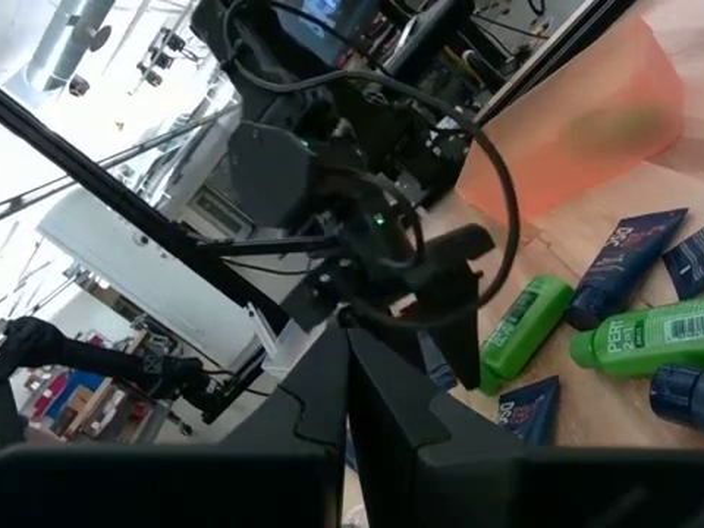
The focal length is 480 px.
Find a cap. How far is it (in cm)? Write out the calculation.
Location: (673, 382)
Endpoints: (667, 420), (678, 366)
Size in the image = sqrt((678 - 667)^2 + (420 - 366)^2) = 55 px
Actual size: about 2.6 cm
Distance = focal length * actual size / size in the image = 480 * 2.6 / 55 = 22.7 cm
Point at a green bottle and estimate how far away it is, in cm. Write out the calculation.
Location: (530, 320)
Endpoints: (479, 387), (559, 280)
Size in the image = sqrt((559 - 479)^2 + (387 - 280)^2) = 134 px
Actual size: about 9.7 cm
Distance = focal length * actual size / size in the image = 480 * 9.7 / 134 = 34.7 cm
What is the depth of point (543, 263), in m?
0.41
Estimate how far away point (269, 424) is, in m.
0.06
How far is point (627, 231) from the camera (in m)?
0.33
